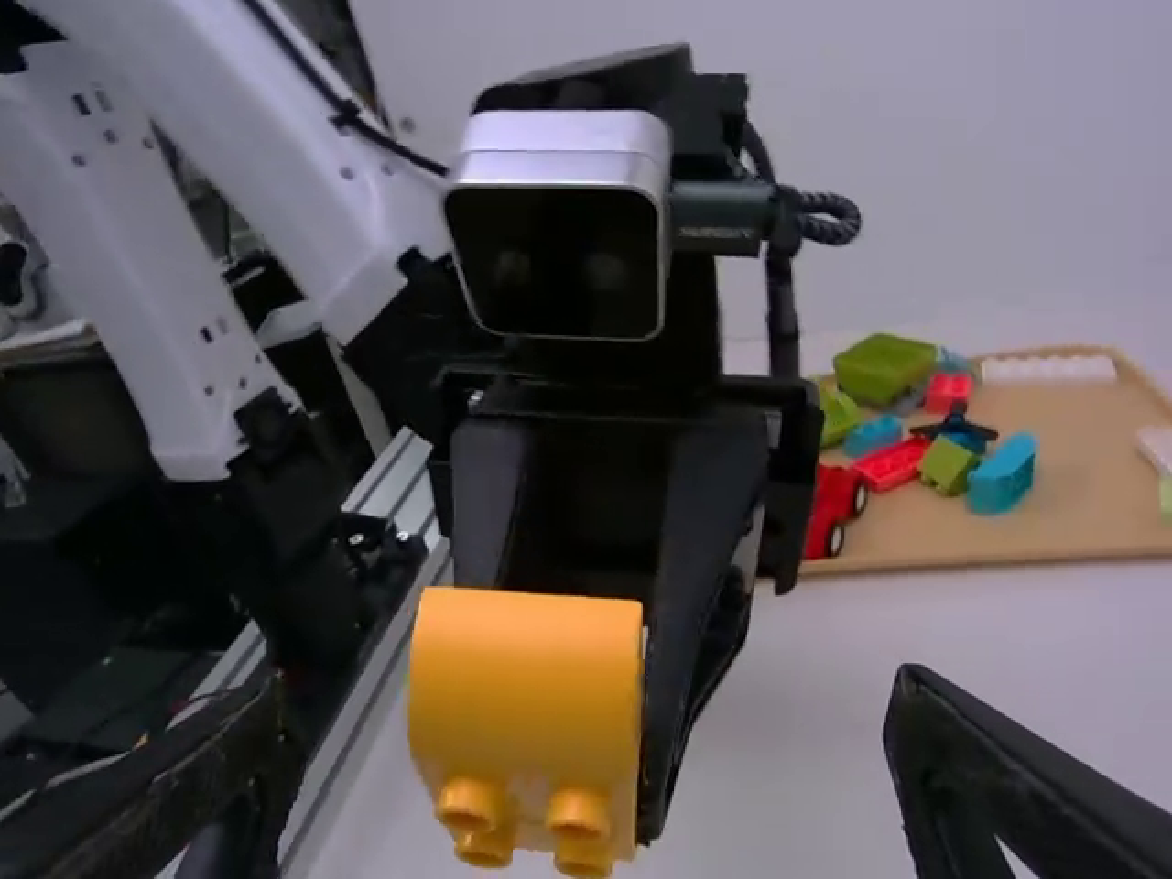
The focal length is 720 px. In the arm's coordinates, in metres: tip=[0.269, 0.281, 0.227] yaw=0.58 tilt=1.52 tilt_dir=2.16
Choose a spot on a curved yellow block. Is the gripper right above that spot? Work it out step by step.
Curved yellow block: at (526, 682)
Going straight down, the gripper lands at: (593, 711)
Error right in the picture ≈ -0.008 m
Error up in the picture ≈ 0.002 m
Picture right, in the arm's axes = (cos(yaw), sin(yaw)) = (cos(0.58), sin(0.58)) = (0.836, 0.548)
Picture up, in the arm's axes = (-sin(yaw), cos(yaw)) = (-0.548, 0.836)
Move = error right × picture right + error up × picture up = -0.008 × (0.836, 0.548) + 0.002 × (-0.548, 0.836) = (-0.008, -0.003) m
Goal = tip + move = (0.269, 0.281) + (-0.008, -0.003) = (0.261, 0.278) m
Distance to move = √((-0.008)² + (-0.003)²) = 0.009 m
Lined up (within 0.02 m)? 0.009 < 0.02, so yes
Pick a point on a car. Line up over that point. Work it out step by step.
Car: at (839, 489)
Going straight down, the gripper lands at: (593, 711)
Error right in the picture ≈ 0.128 m
Error up in the picture ≈ 0.355 m
Picture right, in the arm's axes = (cos(yaw), sin(yaw)) = (cos(0.58), sin(0.58)) = (0.836, 0.548)
Picture up, in the arm's axes = (-sin(yaw), cos(yaw)) = (-0.548, 0.836)
Move = error right × picture right + error up × picture up = 0.128 × (0.836, 0.548) + 0.355 × (-0.548, 0.836) = (-0.088, 0.367) m
Goal = tip + move = (0.269, 0.281) + (-0.088, 0.367) = (0.181, 0.648) m
Distance to move = √((-0.088)² + 0.367²) = 0.377 m
Lined up before moving (within 0.02 m)? 0.377 ≥ 0.02, so no
